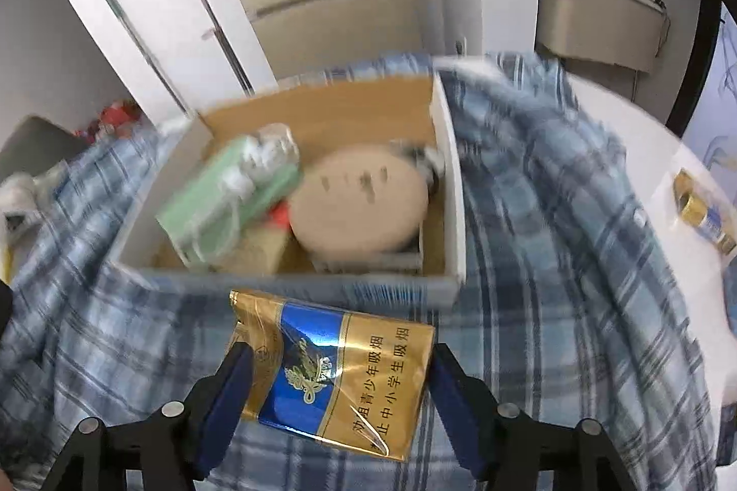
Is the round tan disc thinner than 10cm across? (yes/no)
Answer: yes
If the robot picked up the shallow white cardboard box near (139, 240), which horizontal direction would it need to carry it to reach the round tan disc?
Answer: right
